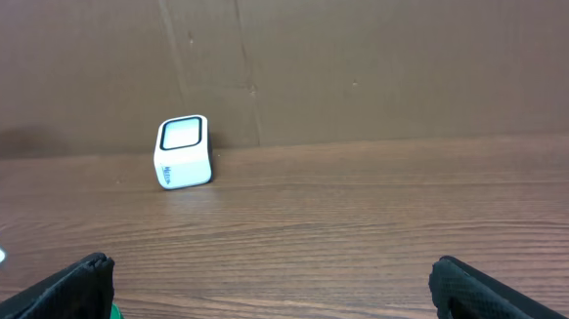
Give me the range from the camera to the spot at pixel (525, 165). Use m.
0.47 m
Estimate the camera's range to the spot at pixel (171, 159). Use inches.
20 in
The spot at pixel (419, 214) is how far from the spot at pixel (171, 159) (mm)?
378 mm
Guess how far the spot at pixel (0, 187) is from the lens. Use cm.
63 cm
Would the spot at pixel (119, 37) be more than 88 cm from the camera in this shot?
no
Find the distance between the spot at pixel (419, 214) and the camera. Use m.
0.40 m
